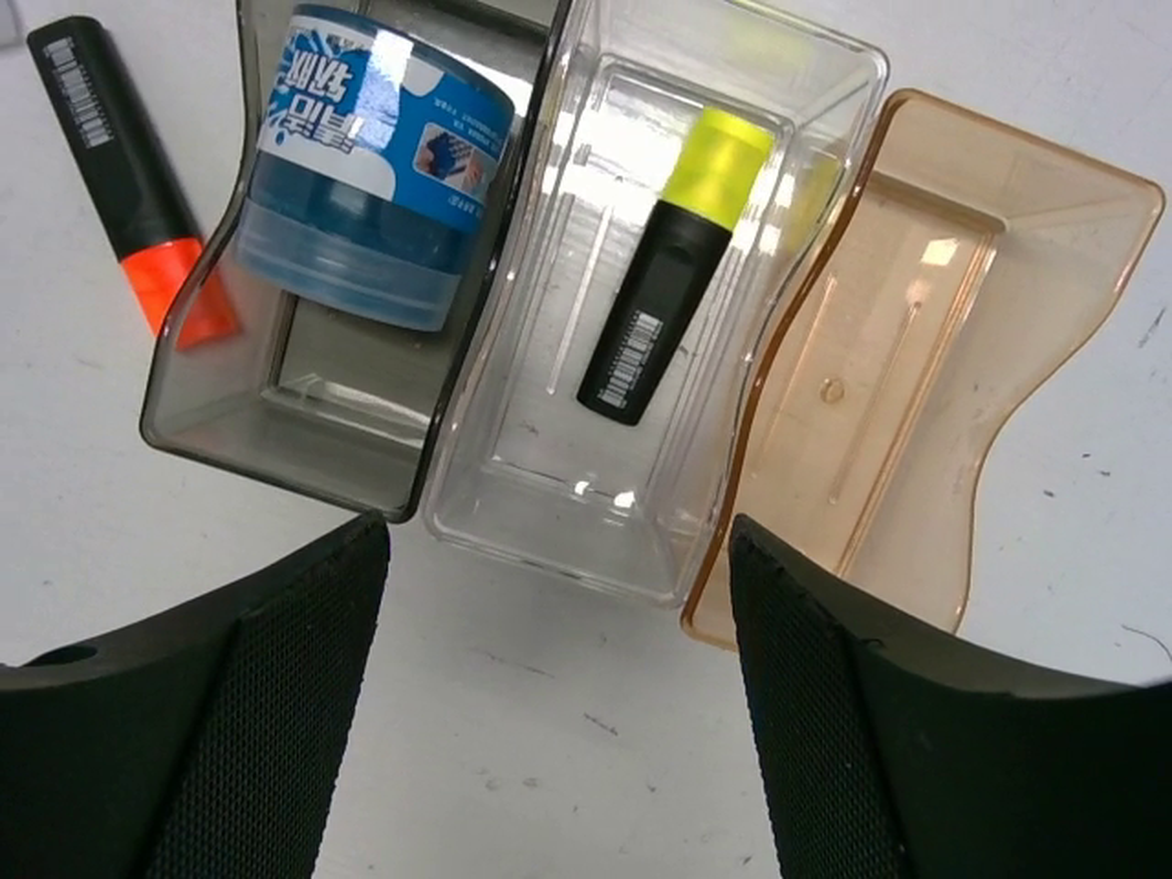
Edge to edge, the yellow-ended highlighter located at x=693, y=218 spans 2.6 cm.
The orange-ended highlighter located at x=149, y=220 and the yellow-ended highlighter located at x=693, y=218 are 17.7 cm apart.
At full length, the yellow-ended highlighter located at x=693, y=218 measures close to 10.3 cm.
